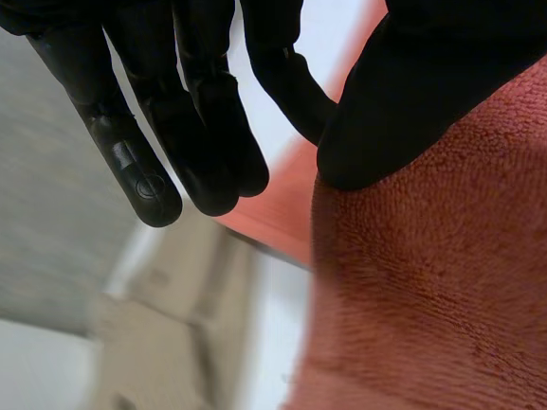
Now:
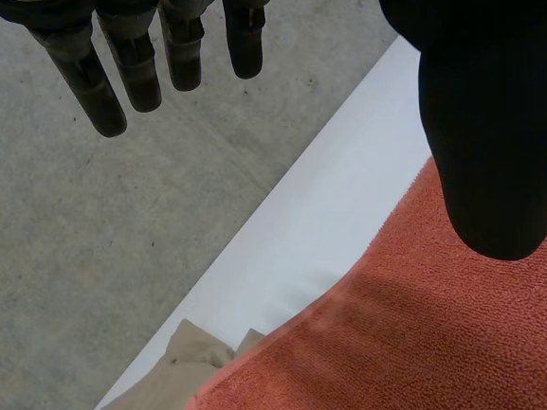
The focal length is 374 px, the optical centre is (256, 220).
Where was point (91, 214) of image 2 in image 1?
[53, 120]
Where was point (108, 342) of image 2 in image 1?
[105, 234]
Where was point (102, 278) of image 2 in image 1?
[83, 179]
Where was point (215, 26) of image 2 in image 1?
out of view
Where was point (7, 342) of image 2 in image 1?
[15, 251]
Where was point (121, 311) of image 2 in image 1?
[110, 206]
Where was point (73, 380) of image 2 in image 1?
[85, 271]
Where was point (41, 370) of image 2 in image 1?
[54, 269]
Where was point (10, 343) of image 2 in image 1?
[18, 251]
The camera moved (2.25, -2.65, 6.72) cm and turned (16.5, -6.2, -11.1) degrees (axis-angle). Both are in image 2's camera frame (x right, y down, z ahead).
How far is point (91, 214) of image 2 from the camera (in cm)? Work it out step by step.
Same point in image 1: (53, 120)
Lens distortion: small
With the camera's turn undone = (53, 120) rotated by (-16.5, 6.2, 11.1) degrees = (121, 202)
Shift in x = 121 − 91 = 30 px
Pixels from centre = 121 − 256 = -135 px
Depth = (focal length × move right − pixels from centre × move ahead) / shift = (374 × 2.25 − (-135) × 6.72) / 30 = (841.5 − (-907.2)) / 30 = 1748.7 / 30 = 58.3 cm
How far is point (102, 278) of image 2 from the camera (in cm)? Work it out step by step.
Same point in image 1: (83, 179)
Lens distortion: small
With the camera's turn undone = (83, 179) rotated by (-16.5, 6.2, 11.1) degrees = (130, 259)
Shift in x = 130 − 102 = 28 px
Pixels from centre = 130 − 256 = -126 px
Depth = (focal length × move right − pixels from centre × move ahead) / shift = (374 × 2.25 − (-126) × 6.72) / 28 = (841.5 − (-846.72)) / 28 = 1688.22 / 28 = 60.3 cm
